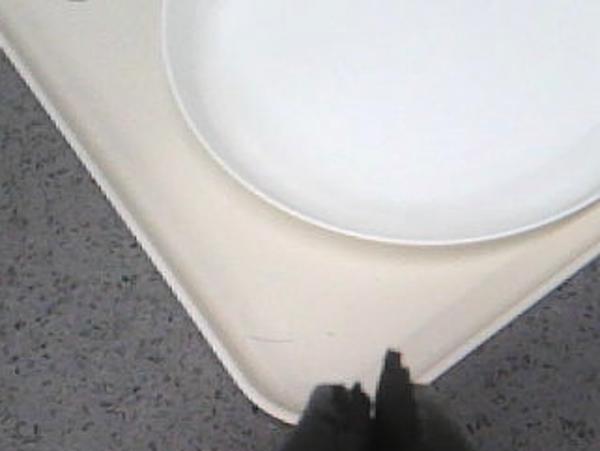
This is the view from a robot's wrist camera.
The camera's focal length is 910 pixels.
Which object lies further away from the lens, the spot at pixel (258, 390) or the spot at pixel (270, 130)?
The spot at pixel (270, 130) lies farther out.
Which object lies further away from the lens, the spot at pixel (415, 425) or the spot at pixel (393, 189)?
The spot at pixel (393, 189) lies farther out.
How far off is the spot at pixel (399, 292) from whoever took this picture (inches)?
I'd say 11.3 inches.
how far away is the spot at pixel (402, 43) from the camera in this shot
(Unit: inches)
The spot at pixel (402, 43) sits about 12.9 inches away.
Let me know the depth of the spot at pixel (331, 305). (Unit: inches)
About 11.3 inches.
